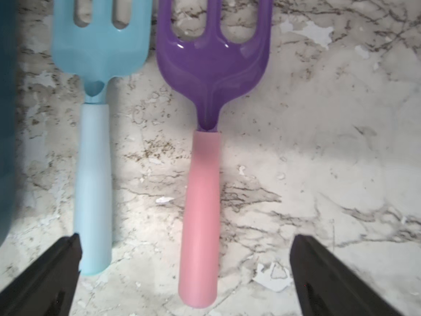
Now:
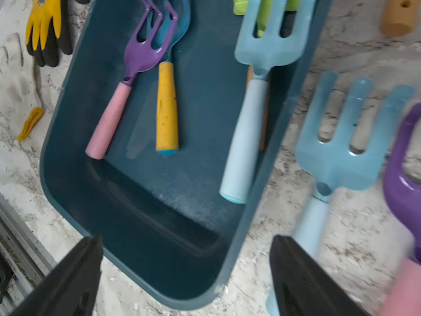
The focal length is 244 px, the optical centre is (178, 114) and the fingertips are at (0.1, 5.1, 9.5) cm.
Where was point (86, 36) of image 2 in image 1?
out of view
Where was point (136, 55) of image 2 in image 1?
out of view
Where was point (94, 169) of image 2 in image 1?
out of view
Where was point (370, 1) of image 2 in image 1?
out of view
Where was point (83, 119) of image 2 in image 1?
out of view
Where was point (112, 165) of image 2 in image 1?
out of view
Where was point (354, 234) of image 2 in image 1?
[149, 129]
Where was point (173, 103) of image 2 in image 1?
out of view
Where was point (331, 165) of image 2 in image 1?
[101, 55]
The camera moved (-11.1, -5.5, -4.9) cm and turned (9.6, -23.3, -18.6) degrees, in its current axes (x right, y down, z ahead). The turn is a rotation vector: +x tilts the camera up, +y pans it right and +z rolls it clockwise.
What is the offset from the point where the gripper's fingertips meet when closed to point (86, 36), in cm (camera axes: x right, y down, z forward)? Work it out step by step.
In image 1: out of view, so can't triangulate
Depth by eye ≈ 28.8 cm
Right of the camera ≈ -10.9 cm
Down from the camera ≈ -8.6 cm
From the fingertips = (right, down, depth) - fingertips = (-10.9, -8.6, 28.8) - (0.1, 5.1, 9.5) = (-11.0, -13.7, 19.3) cm
Between the fingers? no
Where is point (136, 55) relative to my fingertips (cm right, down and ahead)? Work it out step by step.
In image 1: out of view, so can't triangulate
Depth by eye ≈ 31.7 cm
Right of the camera ≈ -5.5 cm
Down from the camera ≈ -7.1 cm
From the fingertips = (right, down, depth) - fingertips = (-5.5, -7.1, 31.7) - (0.1, 5.1, 9.5) = (-5.6, -12.2, 22.2) cm
Between the fingers? no
